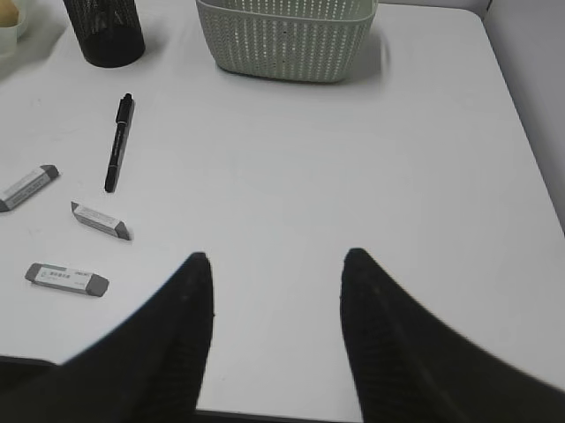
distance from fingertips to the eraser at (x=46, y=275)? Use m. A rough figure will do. 0.30 meters
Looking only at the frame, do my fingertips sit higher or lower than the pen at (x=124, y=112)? lower
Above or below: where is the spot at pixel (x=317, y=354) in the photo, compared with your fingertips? below
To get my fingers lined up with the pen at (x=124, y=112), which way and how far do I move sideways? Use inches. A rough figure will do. 6 inches left
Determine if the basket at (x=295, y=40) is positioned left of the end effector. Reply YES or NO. NO
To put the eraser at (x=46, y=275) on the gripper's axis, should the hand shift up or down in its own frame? down
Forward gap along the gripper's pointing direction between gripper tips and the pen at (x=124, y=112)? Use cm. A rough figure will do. 37 centimeters
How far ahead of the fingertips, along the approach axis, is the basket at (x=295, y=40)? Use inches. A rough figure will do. 16 inches
